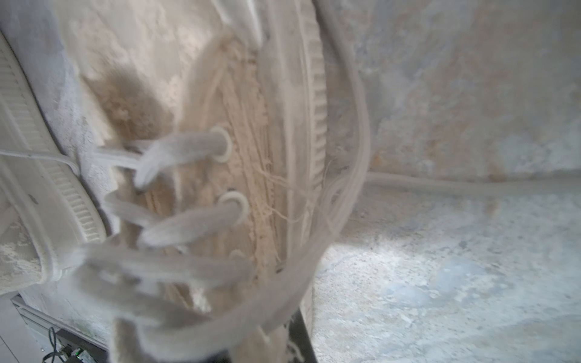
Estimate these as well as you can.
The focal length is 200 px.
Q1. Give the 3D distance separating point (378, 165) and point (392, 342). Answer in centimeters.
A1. roughly 10.4 centimeters

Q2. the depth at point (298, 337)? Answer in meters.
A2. roughly 0.069 meters

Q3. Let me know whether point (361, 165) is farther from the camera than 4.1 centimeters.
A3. yes

